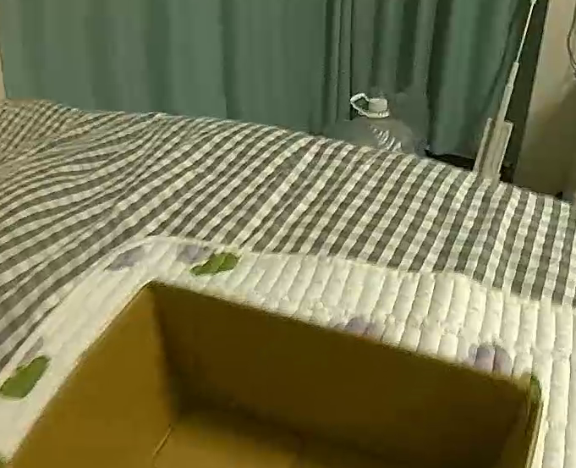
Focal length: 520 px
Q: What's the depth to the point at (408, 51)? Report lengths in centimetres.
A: 218.4 cm.
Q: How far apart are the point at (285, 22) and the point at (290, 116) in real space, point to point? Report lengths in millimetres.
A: 410 mm.
